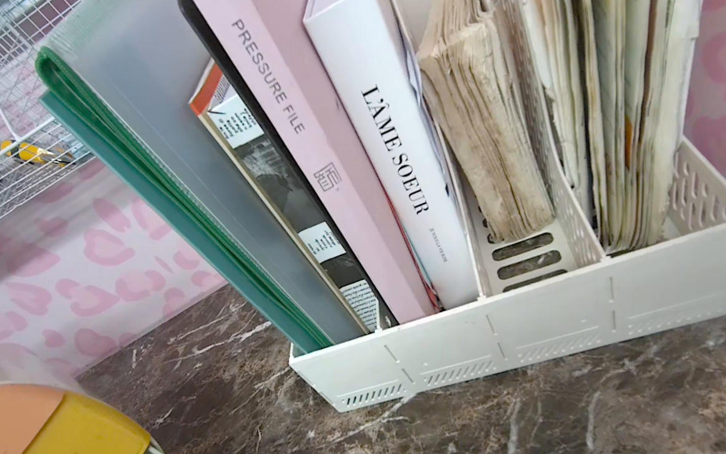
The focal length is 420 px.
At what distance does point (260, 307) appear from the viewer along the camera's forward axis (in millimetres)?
301

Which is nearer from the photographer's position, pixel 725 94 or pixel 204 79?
pixel 204 79

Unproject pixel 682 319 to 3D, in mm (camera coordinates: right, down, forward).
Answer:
(232, 64, 300)

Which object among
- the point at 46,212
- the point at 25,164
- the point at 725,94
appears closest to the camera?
the point at 725,94

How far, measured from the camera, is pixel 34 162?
41.7cm

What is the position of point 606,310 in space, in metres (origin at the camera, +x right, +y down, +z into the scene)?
(0.172, 0.056, 0.293)

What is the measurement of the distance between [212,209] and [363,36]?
0.13 meters

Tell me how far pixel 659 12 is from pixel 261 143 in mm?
241

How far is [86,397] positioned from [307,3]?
0.30 metres

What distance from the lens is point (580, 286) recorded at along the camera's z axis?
10.94 inches

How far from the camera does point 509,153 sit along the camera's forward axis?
14.25 inches

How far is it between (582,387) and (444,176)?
18.1 centimetres

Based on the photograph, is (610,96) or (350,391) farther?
(350,391)

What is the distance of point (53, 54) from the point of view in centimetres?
20.6

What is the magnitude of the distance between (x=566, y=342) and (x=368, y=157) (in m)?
0.20

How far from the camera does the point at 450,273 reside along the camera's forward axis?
36.6 centimetres

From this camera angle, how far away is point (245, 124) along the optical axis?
0.28 m

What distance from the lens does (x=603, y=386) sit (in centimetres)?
30.0

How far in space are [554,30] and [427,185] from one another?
0.376ft

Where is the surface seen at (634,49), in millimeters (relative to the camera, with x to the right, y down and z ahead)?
(160, -95, 260)

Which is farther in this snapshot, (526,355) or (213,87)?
(526,355)

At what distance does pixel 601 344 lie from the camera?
0.32 m

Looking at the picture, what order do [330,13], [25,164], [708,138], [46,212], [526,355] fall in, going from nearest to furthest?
[330,13], [526,355], [708,138], [25,164], [46,212]
